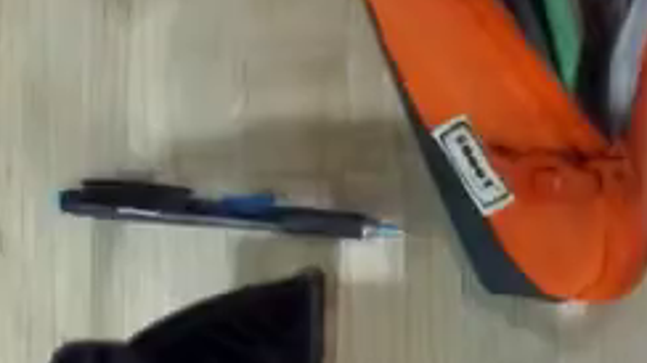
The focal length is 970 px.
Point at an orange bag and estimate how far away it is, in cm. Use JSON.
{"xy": [550, 157], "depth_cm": 32.1}
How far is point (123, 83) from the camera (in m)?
0.41
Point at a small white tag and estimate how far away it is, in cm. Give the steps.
Pixel: (454, 136)
Edges: (448, 124), (498, 208)
Apparent size = sqrt((498 - 448)^2 + (208 - 124)^2) = 98 px
Physical size: about 3.6 cm
Distance from the camera = focal length * physical size / apparent size = 970 * 3.6 / 98 = 35.6 cm
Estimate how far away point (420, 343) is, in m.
0.40
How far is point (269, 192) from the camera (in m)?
0.41
